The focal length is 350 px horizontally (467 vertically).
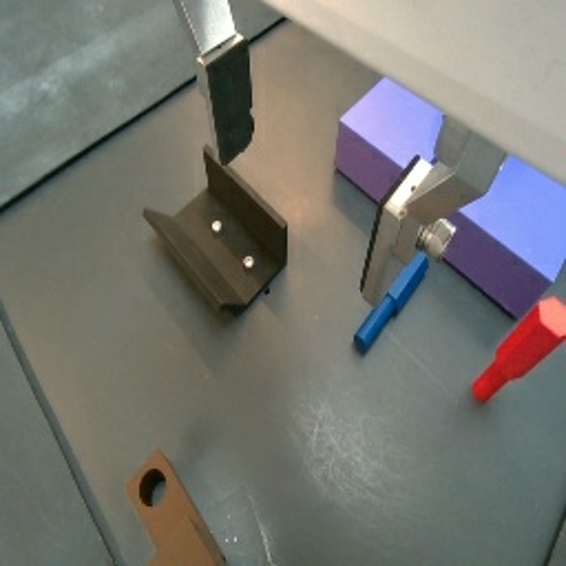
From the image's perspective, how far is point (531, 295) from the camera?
1.004ft

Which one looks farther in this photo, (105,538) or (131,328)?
(131,328)

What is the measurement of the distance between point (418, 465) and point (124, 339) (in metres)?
0.273

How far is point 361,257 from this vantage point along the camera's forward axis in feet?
1.202

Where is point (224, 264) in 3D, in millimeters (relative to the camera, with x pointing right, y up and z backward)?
(-53, 14, -353)

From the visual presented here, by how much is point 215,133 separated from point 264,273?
19.8 cm

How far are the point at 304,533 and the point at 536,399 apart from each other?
8.75 inches

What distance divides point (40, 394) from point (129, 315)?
89mm

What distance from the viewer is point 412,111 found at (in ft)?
1.273

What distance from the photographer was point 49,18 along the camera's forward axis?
404mm

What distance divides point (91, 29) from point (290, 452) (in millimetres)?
442

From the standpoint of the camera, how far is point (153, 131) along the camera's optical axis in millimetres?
452

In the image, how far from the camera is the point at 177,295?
34.6 centimetres

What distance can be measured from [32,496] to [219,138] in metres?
0.235

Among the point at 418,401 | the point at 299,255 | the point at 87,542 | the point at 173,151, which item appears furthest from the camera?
the point at 173,151

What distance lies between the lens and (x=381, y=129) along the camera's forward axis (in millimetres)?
373

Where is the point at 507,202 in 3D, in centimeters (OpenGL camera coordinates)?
(22.1, 5.8, -32.7)

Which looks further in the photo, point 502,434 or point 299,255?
point 299,255

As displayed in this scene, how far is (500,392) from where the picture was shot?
0.994 feet

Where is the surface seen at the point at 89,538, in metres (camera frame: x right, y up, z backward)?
(-0.134, -0.137, -0.244)

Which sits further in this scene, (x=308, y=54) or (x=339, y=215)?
(x=308, y=54)

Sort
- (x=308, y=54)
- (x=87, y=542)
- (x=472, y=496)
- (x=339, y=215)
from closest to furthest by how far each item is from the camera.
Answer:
1. (x=87, y=542)
2. (x=472, y=496)
3. (x=339, y=215)
4. (x=308, y=54)

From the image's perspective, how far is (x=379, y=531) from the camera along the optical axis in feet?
0.846
